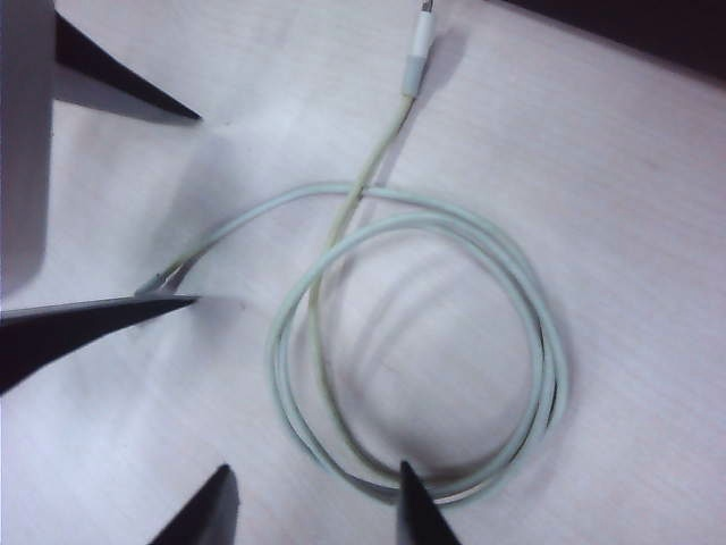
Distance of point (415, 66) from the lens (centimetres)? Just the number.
18.3
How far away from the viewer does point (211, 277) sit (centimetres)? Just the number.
21.7
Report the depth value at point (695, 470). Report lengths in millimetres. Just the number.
139
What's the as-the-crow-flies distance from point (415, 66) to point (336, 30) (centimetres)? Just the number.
4.2
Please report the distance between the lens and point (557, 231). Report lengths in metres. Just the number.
0.160
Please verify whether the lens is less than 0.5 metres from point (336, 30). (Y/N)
Y.
